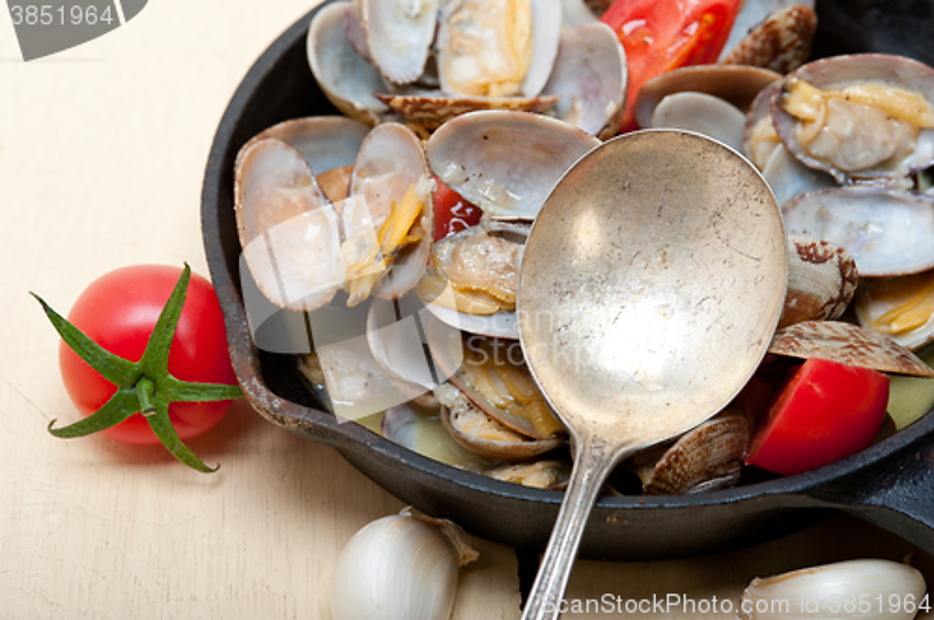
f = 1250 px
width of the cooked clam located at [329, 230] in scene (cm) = 3.6
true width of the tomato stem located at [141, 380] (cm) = 3.6
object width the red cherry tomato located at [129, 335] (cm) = 3.4
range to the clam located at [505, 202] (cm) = 23.0
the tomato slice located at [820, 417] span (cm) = 2.7
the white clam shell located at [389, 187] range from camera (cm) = 23.1
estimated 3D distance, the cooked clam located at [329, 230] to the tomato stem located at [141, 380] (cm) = 4.4
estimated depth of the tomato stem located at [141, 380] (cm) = 22.7
